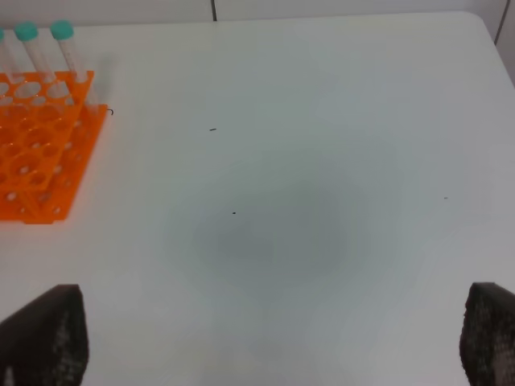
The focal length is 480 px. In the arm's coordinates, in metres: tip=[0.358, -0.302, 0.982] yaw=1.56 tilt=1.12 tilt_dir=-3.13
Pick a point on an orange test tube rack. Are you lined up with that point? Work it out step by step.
Orange test tube rack: pixel (49, 134)
Where the gripper would land if lowered vertically: below the image
Error right in the image ≈ -0.217 m
Error up in the image ≈ 0.314 m
Image right, in the arm's axes = (cos(yaw), sin(yaw)) = (cos(1.56), sin(1.56)) = (0.011, 1.000)
Image up, in the arm's axes = (-sin(yaw), cos(yaw)) = (-1.000, 0.011)
Move = error right * image right + error up * image up = -0.217 * (0.011, 1.000) + 0.314 * (-1.000, 0.011) = (-0.316, -0.214) m
New position = tip + move = (0.358, -0.302) + (-0.316, -0.214) = (0.042, -0.516) m
Length of the move = sqrt((-0.316)^2 + (-0.214)^2) = 0.382 m
Lined up (within 0.02 m)? 0.382 >= 0.02, so no
